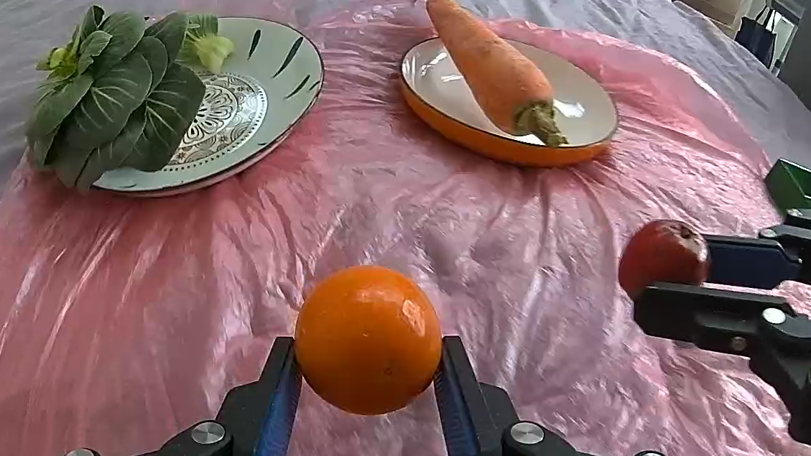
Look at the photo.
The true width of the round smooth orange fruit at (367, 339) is 0.04 m.
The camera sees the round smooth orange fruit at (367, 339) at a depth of 0.10 m.
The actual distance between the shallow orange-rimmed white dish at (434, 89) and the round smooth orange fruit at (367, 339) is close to 0.24 m.
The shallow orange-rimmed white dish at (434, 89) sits 0.30 m from the camera.
